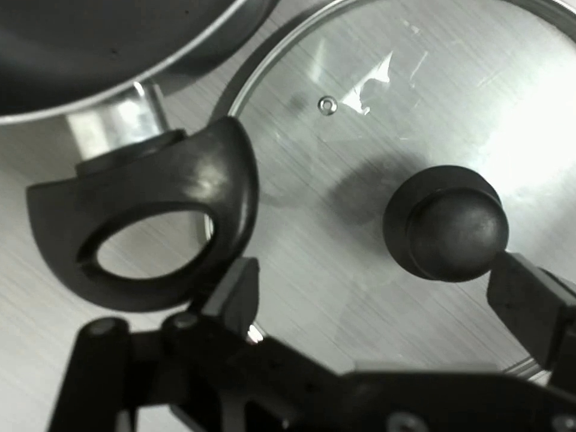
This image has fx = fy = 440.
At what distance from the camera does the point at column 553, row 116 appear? 24.8cm
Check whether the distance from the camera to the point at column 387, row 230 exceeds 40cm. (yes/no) No
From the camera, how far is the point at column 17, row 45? 24.0cm
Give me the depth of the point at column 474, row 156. 25.3cm
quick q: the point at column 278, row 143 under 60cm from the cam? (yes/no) Yes
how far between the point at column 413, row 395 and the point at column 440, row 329 20.6cm
